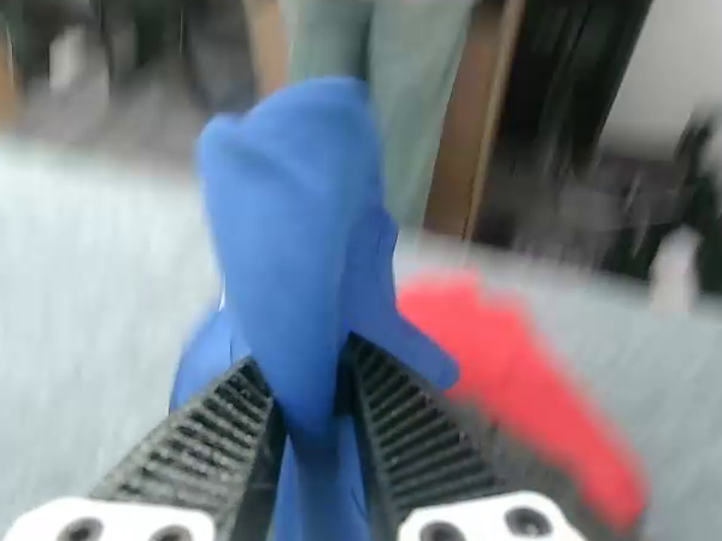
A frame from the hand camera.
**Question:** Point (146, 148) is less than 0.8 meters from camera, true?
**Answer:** Nope

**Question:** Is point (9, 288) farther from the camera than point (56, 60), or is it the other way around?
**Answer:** Point (56, 60)

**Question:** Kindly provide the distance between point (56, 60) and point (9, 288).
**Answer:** 2.05 meters

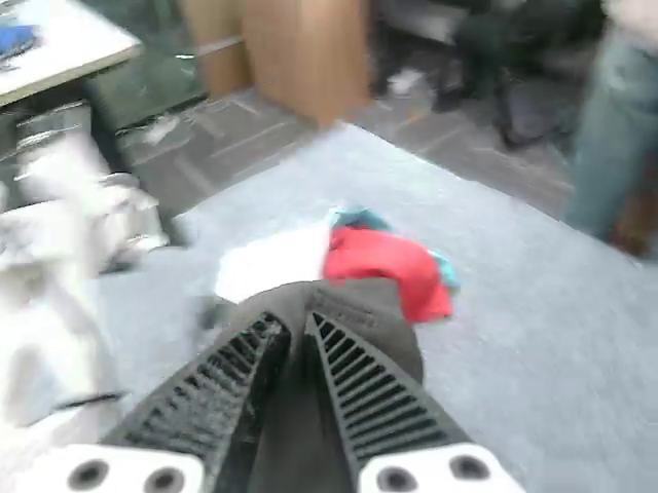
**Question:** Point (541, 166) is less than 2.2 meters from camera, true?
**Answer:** Yep

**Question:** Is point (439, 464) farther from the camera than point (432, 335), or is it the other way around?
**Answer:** Point (432, 335)

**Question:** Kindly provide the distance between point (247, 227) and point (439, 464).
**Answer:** 0.57 meters

